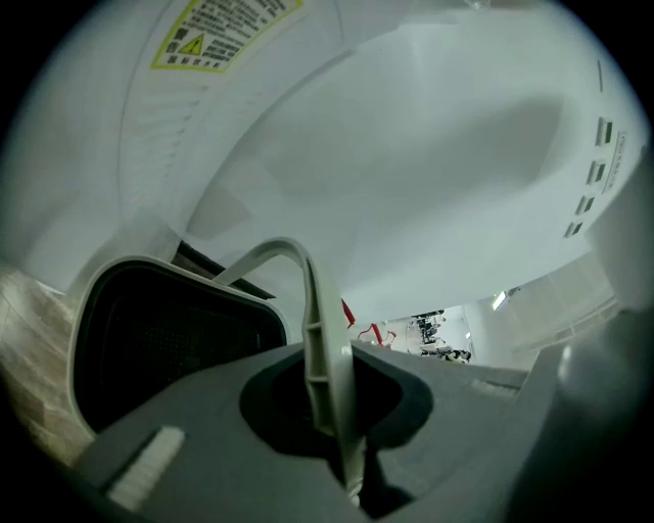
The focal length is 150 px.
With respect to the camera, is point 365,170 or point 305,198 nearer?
point 365,170

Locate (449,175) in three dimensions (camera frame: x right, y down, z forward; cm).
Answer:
(22.3, -16.6, 22.0)

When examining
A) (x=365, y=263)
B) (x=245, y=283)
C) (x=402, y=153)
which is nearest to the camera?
(x=402, y=153)

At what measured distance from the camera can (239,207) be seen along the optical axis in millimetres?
316

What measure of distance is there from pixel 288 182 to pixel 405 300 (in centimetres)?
62.9

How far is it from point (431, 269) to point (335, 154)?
431 millimetres

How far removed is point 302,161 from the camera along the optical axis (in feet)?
0.776

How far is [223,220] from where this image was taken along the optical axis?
1.129 ft

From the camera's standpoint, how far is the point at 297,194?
288mm

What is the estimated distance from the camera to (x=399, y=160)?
0.721ft

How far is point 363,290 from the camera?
57.1cm

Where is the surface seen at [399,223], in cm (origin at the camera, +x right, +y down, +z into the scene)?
(15.7, -9.2, 32.2)

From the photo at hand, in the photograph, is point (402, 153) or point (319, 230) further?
point (319, 230)

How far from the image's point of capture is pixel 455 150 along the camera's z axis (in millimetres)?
184

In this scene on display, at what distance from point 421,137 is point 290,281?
0.542 metres

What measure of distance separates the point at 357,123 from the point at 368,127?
0.059ft

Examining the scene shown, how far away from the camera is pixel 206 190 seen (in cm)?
27.4

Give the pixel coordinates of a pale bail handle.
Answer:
[311, 297]
